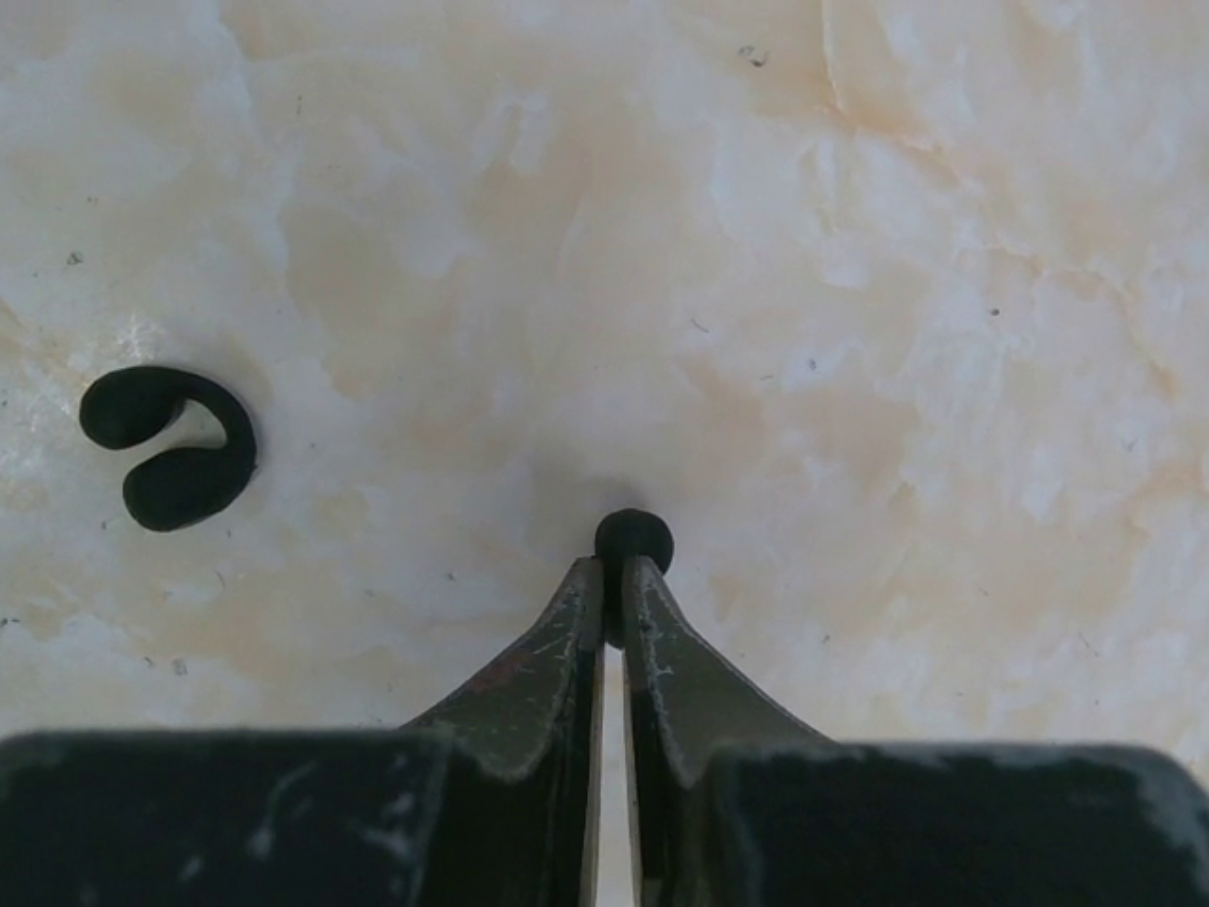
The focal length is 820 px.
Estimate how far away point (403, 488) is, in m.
0.15
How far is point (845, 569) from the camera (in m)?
0.20
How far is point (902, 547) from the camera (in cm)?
20.3
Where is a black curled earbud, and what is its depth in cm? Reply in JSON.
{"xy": [184, 486], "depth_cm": 13.1}
